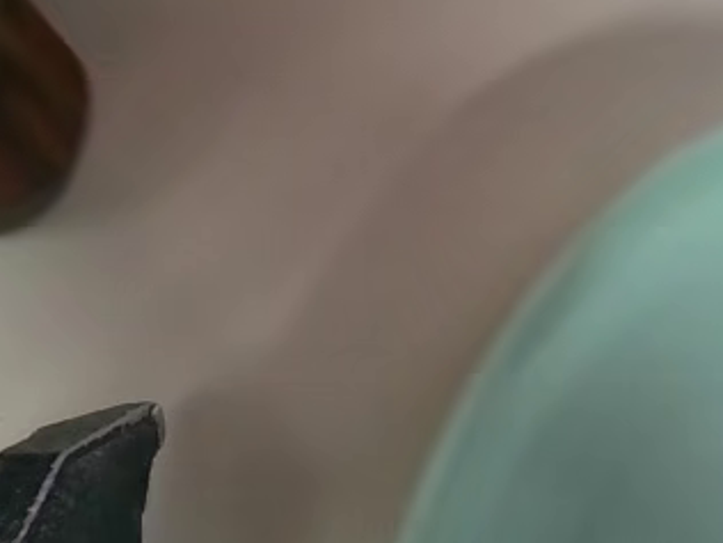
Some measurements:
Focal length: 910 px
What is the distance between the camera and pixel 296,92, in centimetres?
12.8 cm
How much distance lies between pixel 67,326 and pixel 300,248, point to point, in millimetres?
32 mm
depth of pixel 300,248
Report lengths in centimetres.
12.6 cm
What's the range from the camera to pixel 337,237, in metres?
0.128 m
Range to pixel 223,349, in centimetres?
11.9 cm
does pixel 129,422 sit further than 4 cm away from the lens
yes
